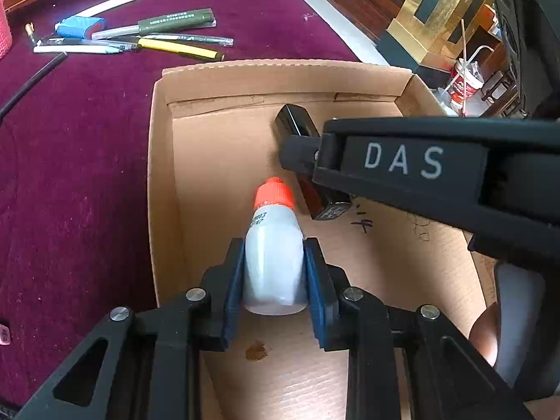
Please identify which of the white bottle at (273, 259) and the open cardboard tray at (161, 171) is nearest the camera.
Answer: the white bottle
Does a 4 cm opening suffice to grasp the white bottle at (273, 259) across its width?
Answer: yes
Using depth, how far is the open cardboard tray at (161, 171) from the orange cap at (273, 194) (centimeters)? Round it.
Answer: around 6 cm
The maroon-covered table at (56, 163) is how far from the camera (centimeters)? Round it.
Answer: around 14 cm
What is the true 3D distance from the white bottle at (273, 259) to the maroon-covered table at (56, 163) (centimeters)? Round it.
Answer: around 16 cm
